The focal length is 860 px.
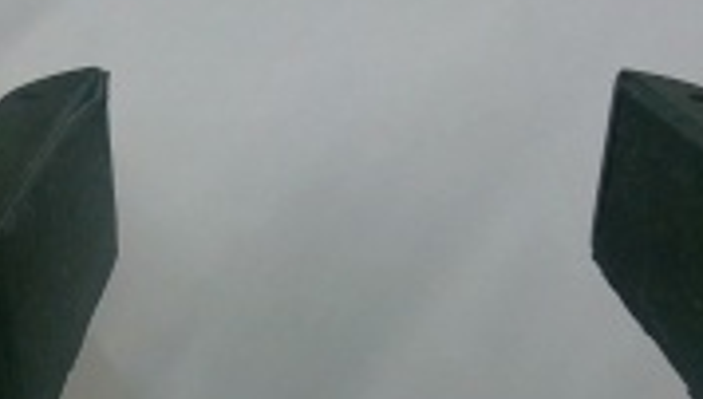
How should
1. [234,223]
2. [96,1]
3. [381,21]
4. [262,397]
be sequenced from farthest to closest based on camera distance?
[96,1], [381,21], [234,223], [262,397]

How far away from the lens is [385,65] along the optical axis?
0.231 m

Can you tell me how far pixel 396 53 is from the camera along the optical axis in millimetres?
233

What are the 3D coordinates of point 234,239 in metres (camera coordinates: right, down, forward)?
(-0.028, 0.009, 0.205)

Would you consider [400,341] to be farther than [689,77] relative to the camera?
No

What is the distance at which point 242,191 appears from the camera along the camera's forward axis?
0.700 feet

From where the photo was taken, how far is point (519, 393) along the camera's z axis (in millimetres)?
172

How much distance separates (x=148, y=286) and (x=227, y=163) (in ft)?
0.126

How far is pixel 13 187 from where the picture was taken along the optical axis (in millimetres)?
80

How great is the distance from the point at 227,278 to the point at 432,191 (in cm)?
5.2

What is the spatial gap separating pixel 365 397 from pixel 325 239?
4.0 centimetres

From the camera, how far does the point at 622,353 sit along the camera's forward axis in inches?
6.85

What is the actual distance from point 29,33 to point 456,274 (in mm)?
162

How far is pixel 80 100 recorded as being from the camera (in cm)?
9.9

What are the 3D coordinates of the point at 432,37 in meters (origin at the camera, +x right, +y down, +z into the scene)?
(0.022, -0.044, 0.234)

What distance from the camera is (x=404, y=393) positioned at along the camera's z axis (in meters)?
0.176

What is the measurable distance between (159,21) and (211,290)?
10.0 cm

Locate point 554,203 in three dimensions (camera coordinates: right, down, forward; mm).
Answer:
(46, 1, 197)

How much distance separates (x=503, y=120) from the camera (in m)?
0.213

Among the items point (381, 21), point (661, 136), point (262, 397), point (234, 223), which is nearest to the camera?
point (661, 136)

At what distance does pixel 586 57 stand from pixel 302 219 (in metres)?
0.084

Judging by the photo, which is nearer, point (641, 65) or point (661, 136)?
point (661, 136)

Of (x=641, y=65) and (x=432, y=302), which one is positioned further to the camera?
(x=641, y=65)
